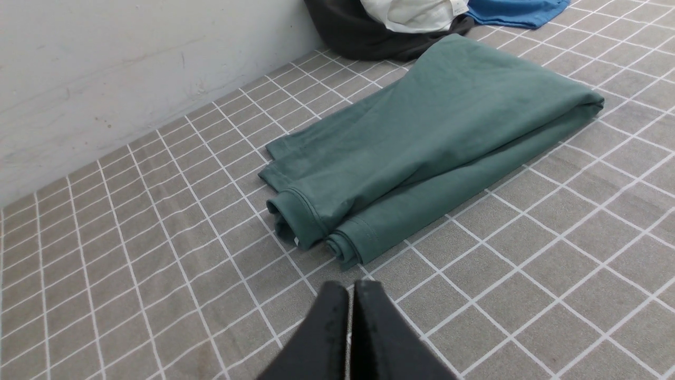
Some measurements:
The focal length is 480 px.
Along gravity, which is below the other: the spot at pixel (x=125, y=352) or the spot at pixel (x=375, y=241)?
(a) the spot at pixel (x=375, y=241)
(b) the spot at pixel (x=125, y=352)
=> (b)
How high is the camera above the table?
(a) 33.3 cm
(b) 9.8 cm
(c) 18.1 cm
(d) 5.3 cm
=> (a)
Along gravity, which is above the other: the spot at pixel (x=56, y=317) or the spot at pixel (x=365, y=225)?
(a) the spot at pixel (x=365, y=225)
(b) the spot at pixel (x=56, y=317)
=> (a)
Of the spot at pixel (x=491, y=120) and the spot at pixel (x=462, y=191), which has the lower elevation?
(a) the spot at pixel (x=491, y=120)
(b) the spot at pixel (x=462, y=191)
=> (b)
